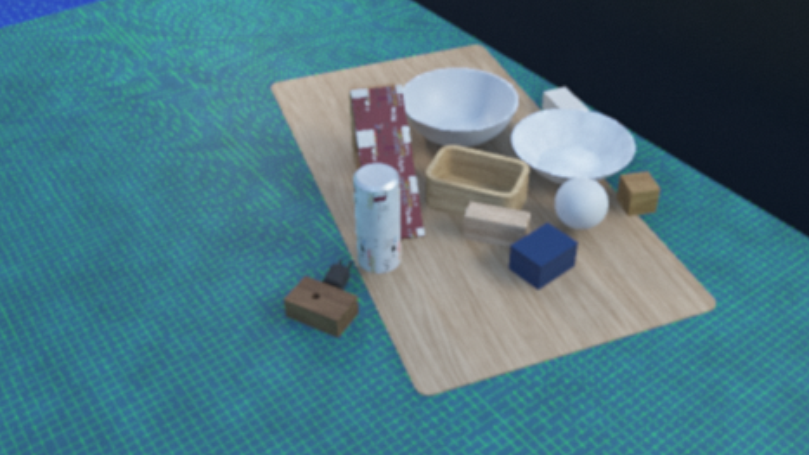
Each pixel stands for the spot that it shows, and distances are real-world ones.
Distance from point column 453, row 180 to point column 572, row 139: 19.8 cm
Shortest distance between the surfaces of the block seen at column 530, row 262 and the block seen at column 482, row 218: 1.1 cm
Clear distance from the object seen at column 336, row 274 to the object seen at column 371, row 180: 1.0 cm
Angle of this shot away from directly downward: 50°
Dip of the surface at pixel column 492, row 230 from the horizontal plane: 89°
